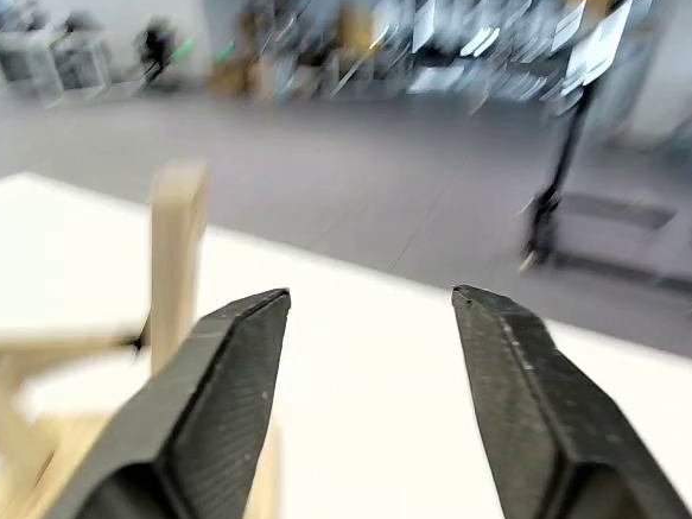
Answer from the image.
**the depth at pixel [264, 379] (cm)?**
8.4 centimeters

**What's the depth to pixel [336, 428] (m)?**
0.315 meters

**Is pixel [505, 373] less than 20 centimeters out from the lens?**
yes

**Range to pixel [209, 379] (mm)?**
61 millimeters

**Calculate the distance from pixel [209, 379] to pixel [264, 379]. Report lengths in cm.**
2.4 centimeters

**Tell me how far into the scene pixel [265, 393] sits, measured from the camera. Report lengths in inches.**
3.3 inches

